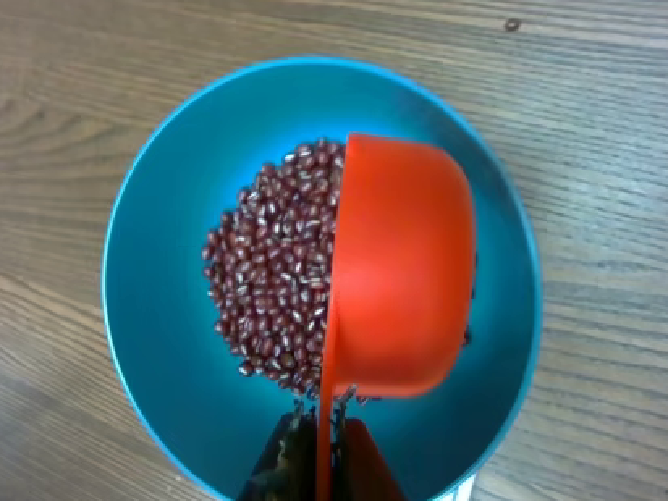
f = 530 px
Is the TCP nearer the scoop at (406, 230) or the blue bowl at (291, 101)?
The scoop.
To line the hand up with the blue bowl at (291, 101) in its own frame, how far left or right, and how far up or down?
Left 1.8 cm; up 3.9 cm.
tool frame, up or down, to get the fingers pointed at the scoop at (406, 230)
Up.
